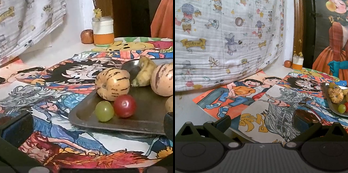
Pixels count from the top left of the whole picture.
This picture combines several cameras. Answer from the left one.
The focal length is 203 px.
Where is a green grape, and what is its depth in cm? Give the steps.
Pixel: (104, 110)
Edge pixels: (95, 115), (113, 106)
Size in pixels = √((113 - 95)² + (115 - 106)²) = 20 px
True size ≈ 2.5 cm
Distance from the camera = focal length · true size / size in pixels = 203 · 2.5 / 20 = 25.4 cm
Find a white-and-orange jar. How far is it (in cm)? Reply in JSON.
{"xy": [103, 30], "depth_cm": 73.6}
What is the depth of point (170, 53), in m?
0.489
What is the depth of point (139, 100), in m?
0.299
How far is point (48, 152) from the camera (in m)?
0.201
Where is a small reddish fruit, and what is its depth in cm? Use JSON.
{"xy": [87, 35], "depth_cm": 80.4}
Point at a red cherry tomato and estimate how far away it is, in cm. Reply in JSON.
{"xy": [124, 106], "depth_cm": 24.7}
